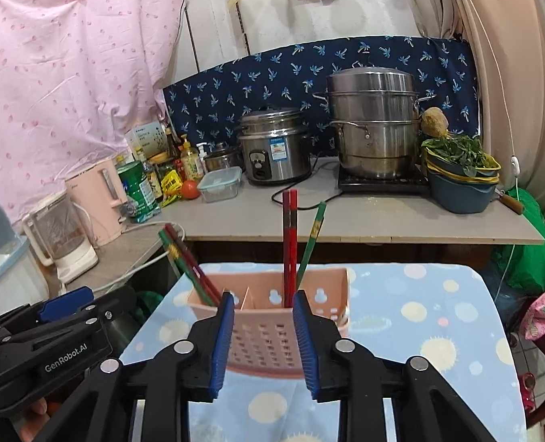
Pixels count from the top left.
Prompt: Which is nearer to us in this shot, the point at (305, 418) or the point at (105, 308)?
Response: point at (105, 308)

Prompt: How much distance separates the camera from the point at (85, 301)? (in m) Number only.
Response: 0.16

Prompt: Of the point at (276, 422) and the point at (182, 226), is the latter farther from the camera? Answer yes or no.
Response: yes

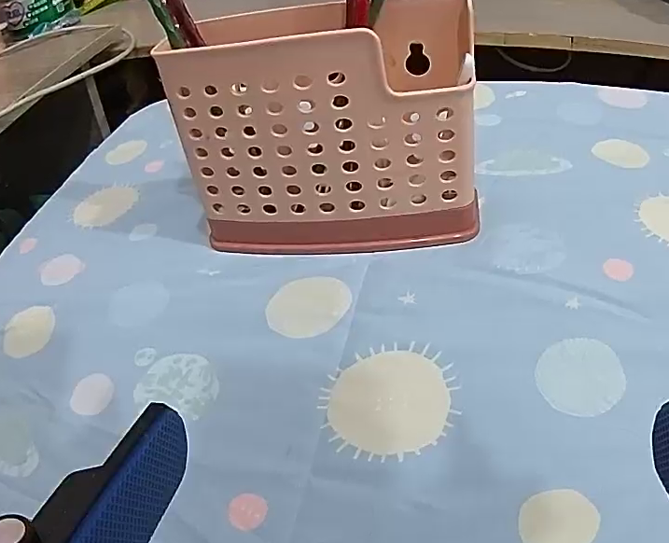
Prompt: Which is nearer to us in this shot, the point at (223, 314) or the point at (169, 436)?
Response: point at (169, 436)

Prompt: How much distance separates the camera from the point at (280, 34)? (in m) Number only.
Response: 0.35

Prompt: Of the point at (3, 351) and the point at (637, 146), is the latter farther from the camera? Answer yes or no.
Response: yes

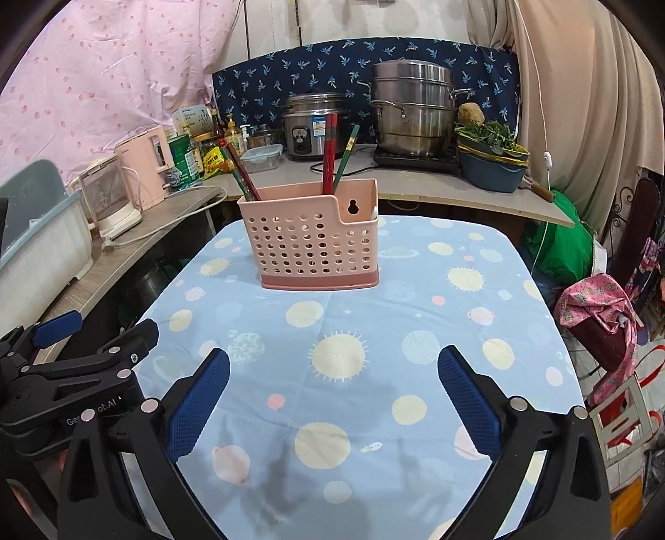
Prompt: Which is nearer to us in this shot, the point at (131, 400) or the point at (434, 116)?
Response: point at (131, 400)

Prompt: How much distance separates the camera from the point at (410, 169)? (in m) Number only.
Response: 0.76

Prompt: Of the point at (277, 150) and the point at (408, 267), is the latter farther from the camera? Answer yes or no.
Response: no

